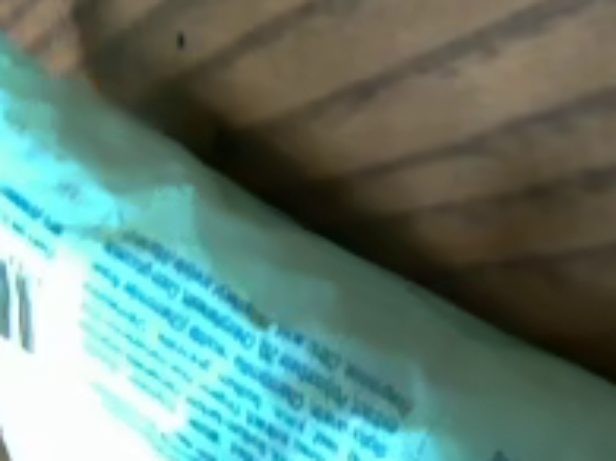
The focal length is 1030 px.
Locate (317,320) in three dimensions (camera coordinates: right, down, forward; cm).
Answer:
(0.1, 0.9, 10.6)

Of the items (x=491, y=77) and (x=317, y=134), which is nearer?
(x=491, y=77)

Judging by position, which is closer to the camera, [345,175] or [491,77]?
[491,77]

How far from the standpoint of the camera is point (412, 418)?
0.10m

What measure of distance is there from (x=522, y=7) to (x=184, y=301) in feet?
0.15

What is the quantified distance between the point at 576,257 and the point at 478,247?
0.52 inches

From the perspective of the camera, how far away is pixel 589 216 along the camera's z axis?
0.329ft

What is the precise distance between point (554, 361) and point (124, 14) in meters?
0.08

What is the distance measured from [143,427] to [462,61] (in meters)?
0.05

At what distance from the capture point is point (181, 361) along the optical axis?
0.371 ft

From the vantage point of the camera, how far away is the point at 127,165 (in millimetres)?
123

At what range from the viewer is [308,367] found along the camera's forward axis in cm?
10.4

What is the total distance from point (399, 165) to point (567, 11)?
0.102 feet

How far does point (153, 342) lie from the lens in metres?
0.12

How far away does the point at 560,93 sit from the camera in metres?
0.10

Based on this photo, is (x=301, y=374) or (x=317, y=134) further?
(x=317, y=134)

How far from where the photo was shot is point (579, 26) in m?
0.09

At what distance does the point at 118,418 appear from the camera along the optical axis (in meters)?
0.12

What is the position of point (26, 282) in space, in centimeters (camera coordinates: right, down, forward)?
(-3.2, 0.6, 12.6)

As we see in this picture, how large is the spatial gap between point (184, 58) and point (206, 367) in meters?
0.05

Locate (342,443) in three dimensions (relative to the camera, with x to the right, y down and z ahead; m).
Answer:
(0.004, 0.021, 0.101)
